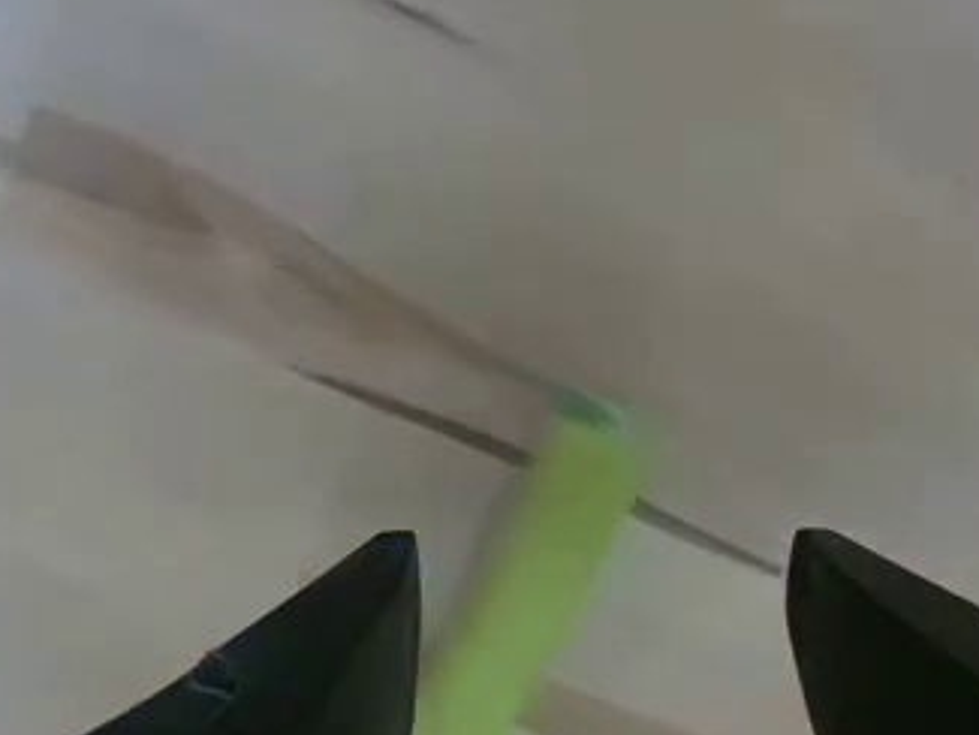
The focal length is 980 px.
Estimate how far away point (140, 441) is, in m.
0.161
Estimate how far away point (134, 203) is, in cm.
15.1
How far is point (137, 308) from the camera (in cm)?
15.5
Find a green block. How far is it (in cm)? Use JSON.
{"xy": [513, 619], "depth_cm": 15.4}
